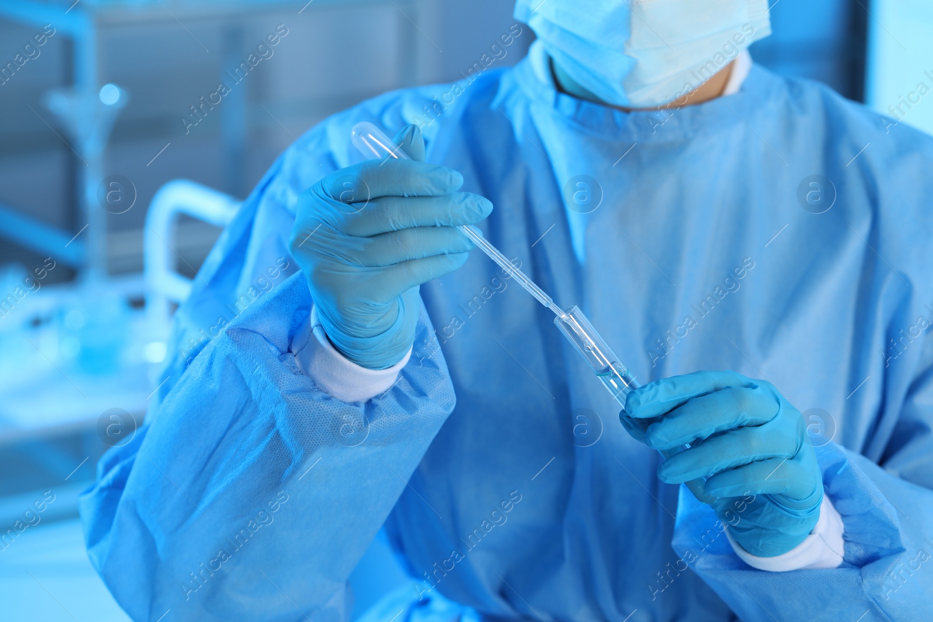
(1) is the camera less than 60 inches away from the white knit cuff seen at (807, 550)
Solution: Yes.
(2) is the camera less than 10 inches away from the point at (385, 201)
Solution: No.
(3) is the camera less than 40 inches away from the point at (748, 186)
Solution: Yes.
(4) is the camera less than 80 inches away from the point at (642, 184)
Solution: Yes.
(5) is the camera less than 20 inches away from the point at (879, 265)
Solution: No.
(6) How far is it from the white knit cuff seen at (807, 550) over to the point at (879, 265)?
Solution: approx 17.9 centimeters
